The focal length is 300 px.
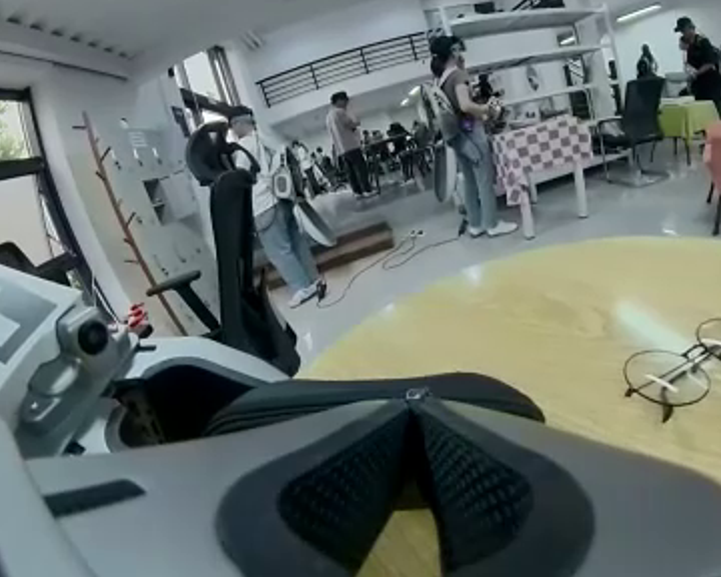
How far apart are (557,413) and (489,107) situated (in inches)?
81.59

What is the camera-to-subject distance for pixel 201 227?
3148mm

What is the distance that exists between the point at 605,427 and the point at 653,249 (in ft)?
0.801

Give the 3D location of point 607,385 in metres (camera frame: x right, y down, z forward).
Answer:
(0.163, 0.072, 0.161)

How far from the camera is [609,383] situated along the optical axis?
0.161m

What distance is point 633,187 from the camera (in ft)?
6.493

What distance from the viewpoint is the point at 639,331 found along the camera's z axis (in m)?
0.178

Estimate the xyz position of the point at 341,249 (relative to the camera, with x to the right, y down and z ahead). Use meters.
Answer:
(-0.203, -0.402, 3.148)

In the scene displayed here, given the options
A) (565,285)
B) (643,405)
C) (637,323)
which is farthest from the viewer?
(565,285)

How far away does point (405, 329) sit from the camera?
320 millimetres

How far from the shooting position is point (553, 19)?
6.764 feet

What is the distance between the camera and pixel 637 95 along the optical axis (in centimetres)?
159.3

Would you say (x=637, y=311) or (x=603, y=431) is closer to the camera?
(x=603, y=431)

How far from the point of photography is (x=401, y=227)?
3.341 meters

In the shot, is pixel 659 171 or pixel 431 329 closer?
pixel 431 329

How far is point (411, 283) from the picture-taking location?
7.101 ft

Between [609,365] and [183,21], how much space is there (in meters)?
3.925

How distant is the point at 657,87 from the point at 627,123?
46.7 cm

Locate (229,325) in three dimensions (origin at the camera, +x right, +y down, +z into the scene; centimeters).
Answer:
(-36.9, 10.6, 84.7)

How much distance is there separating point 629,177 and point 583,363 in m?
3.428

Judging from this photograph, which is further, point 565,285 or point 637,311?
point 565,285

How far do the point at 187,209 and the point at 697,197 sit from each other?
466.4cm

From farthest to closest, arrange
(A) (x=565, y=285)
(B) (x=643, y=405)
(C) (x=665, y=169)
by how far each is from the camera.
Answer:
(C) (x=665, y=169) → (A) (x=565, y=285) → (B) (x=643, y=405)
